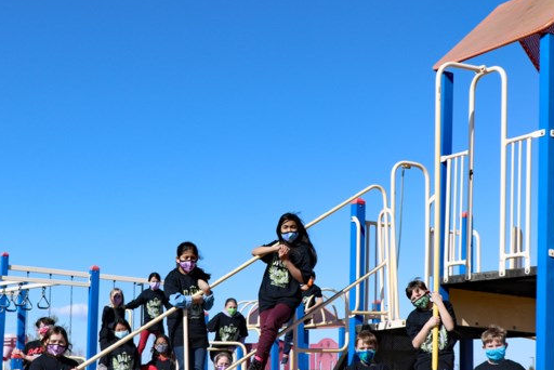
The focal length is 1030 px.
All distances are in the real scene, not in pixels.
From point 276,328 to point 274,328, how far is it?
0.05 m

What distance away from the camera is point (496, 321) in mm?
10243

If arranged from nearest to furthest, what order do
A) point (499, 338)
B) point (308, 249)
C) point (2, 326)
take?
point (499, 338)
point (308, 249)
point (2, 326)

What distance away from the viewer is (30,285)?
1668 centimetres

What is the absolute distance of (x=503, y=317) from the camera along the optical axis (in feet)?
34.1

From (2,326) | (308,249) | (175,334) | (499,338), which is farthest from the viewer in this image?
(2,326)

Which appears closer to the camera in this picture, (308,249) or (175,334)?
(308,249)

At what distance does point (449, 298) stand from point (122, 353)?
4.80 meters

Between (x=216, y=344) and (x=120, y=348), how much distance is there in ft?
4.00

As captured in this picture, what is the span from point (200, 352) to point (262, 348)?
2.09 m

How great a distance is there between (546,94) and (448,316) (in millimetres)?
2093

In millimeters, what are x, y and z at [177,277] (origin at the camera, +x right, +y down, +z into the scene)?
(-1078, 1008, 11223)

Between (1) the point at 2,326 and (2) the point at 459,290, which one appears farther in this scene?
(1) the point at 2,326

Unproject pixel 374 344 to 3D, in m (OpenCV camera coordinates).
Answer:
(0.92, 1.49, 9.64)

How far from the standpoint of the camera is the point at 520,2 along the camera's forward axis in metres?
10.9

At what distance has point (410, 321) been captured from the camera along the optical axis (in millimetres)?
9693

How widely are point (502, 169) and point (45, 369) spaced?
432cm

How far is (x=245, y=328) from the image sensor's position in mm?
13829

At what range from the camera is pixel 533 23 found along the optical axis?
9.23 m

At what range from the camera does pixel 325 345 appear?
17418mm

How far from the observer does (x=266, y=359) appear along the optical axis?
34.2 feet

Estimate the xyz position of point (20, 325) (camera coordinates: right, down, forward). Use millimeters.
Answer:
(-4185, 2283, 16751)

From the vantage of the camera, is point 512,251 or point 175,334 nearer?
point 512,251
